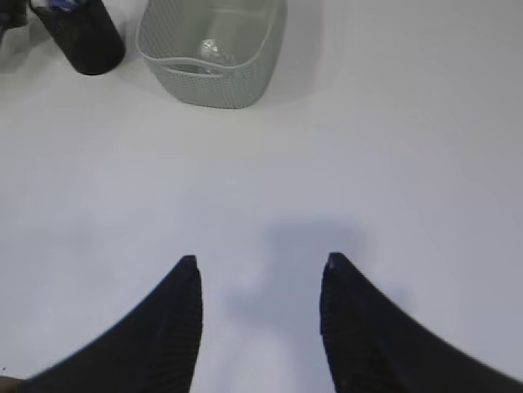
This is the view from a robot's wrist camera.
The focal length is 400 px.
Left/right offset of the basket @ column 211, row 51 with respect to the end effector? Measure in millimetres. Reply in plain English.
The side offset from the fingertips to the basket @ column 211, row 51 works out to 53 millimetres to the left.
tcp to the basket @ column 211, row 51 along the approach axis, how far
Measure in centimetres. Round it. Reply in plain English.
The gripper's remaining advance to be level with the basket @ column 211, row 51 is 44 centimetres.
